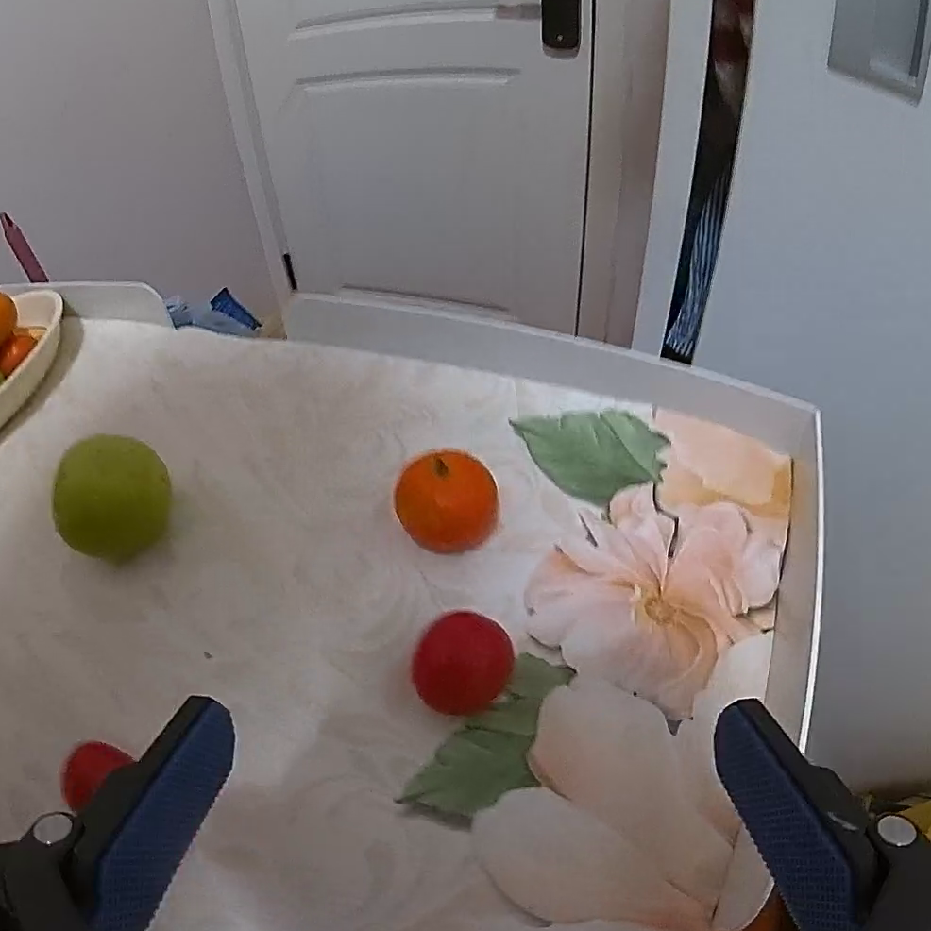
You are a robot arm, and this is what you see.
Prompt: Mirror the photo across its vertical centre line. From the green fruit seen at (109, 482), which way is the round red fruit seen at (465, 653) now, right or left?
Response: Left.

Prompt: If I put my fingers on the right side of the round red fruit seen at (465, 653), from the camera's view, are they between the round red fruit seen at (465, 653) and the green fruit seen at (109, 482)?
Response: No.

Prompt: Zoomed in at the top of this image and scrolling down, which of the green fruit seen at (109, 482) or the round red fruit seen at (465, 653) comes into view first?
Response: The green fruit.

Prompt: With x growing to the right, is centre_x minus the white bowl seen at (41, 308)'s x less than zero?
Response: No.

